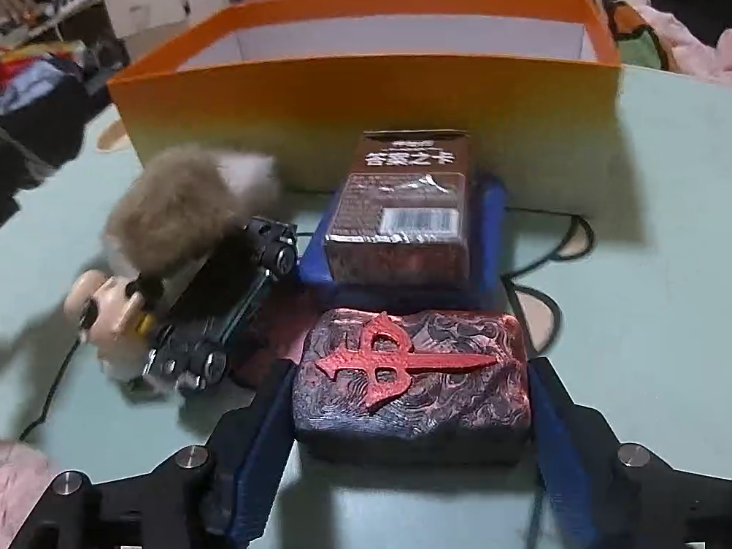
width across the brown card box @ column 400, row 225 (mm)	39
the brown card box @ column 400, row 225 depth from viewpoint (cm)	13
